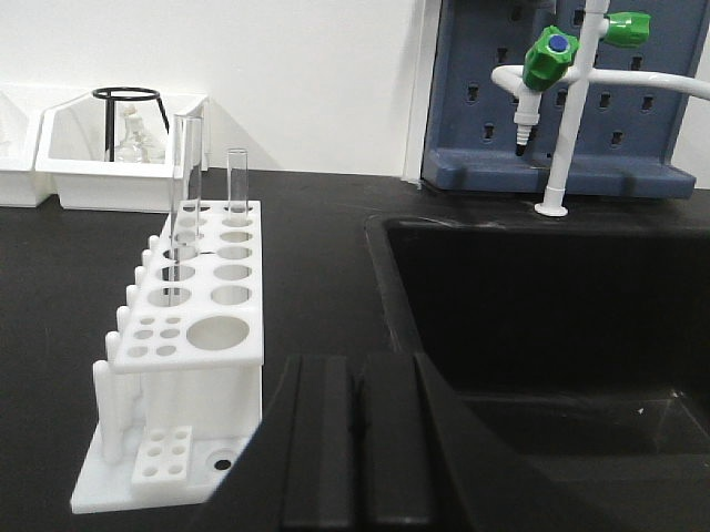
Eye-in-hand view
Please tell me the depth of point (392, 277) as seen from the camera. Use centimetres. Estimated at 56.6 centimetres.
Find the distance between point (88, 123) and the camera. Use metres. I'd estimate 0.753 metres.
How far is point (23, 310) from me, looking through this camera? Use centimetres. Its depth is about 46.5 centimetres.
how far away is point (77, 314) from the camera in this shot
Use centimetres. Approximately 46.5 centimetres.
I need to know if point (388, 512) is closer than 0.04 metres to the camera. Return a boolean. false
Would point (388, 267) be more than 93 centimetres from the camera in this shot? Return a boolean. false
